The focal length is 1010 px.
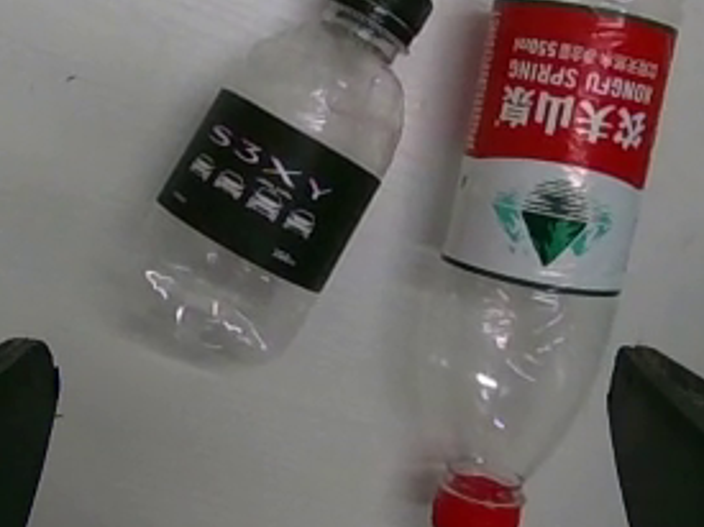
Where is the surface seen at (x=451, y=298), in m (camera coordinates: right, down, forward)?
(0.034, 0.012, 0.344)

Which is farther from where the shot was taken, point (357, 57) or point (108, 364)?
point (108, 364)

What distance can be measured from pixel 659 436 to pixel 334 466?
0.270 meters

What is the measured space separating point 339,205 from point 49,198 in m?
0.106

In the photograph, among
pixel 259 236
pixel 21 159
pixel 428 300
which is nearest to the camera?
pixel 259 236

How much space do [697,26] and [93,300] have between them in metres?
0.246

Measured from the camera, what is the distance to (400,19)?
1.035 ft

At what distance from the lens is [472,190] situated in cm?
33.3

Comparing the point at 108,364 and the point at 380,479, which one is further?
the point at 380,479

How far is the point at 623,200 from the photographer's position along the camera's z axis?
1.060 ft

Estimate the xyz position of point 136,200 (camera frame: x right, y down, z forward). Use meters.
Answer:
(-0.075, -0.022, 0.351)

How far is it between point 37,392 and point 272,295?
16.6cm

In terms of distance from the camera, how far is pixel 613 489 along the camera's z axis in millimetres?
410

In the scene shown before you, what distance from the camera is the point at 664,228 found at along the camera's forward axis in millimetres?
392

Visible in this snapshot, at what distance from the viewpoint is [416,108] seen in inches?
14.31

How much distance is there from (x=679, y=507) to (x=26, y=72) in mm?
280

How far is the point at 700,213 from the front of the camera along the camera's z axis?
39.3 cm

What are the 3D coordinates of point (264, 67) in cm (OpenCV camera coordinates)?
(-2.7, -6.0, 31.0)

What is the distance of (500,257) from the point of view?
1.066ft

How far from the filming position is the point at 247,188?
30.1 centimetres

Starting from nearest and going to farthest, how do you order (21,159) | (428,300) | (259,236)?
(259,236)
(21,159)
(428,300)

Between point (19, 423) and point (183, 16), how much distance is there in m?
0.230

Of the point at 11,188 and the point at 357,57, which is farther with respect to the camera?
the point at 11,188
